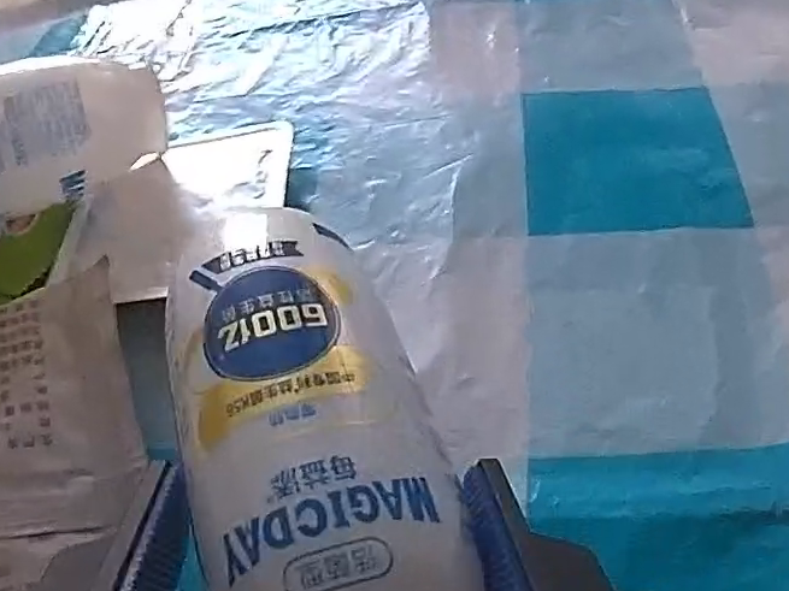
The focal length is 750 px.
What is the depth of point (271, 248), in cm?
13.0
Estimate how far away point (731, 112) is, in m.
0.177
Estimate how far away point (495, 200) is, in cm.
17.9
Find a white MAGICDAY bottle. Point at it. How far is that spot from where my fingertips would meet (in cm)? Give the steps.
Where the fingertips would meet: pixel (339, 499), depth ≈ 12.9 cm
White MAGICDAY bottle: pixel (318, 449), depth ≈ 10.1 cm
Forward = object depth − fingertip depth = 10.1 − 12.9 = -2.8 cm
Right of the fingertips ≈ -0.3 cm
Down from the fingertips ≈ -1.5 cm
Total distance = √(forward² + right² + down²) = √((-2.8)² + (-0.3)² + (-1.5)²) = 3.2 cm
